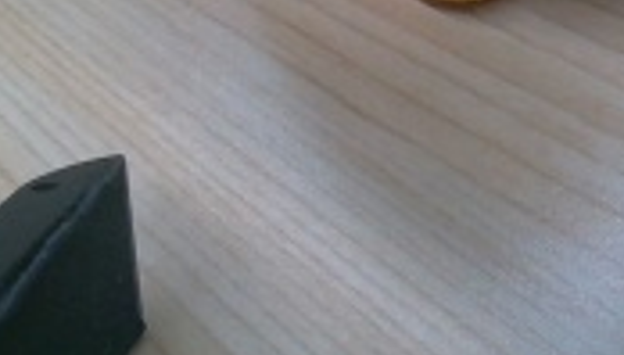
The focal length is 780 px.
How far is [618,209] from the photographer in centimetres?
10.9

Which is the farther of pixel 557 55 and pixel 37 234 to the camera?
pixel 557 55

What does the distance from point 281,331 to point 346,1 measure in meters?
0.06

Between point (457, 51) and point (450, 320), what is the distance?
4.3 centimetres

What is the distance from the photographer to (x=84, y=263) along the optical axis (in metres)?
0.08

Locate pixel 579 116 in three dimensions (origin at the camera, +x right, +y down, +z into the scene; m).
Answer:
(0.041, -0.009, 0.116)

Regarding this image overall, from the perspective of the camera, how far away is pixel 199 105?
0.398ft

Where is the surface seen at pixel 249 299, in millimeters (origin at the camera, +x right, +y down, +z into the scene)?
(-8, 16, 108)

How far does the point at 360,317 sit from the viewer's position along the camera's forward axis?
0.11 m

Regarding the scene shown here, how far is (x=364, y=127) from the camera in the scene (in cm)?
11.8

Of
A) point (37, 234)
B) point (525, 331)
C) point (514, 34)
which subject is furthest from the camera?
point (514, 34)

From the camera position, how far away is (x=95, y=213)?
0.08m

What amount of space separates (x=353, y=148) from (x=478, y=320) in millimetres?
31

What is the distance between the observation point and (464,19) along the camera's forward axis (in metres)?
0.12

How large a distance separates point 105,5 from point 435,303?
73 millimetres

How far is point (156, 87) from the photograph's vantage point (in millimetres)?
123

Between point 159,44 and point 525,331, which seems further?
point 159,44

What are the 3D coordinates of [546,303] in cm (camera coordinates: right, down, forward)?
(3.2, 1.7, 10.4)

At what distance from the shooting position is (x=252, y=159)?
11.7cm

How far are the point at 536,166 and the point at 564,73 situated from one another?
0.057ft

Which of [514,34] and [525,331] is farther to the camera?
[514,34]

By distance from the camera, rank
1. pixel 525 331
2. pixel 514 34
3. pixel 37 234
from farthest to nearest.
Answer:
1. pixel 514 34
2. pixel 525 331
3. pixel 37 234

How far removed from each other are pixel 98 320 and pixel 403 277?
0.139ft
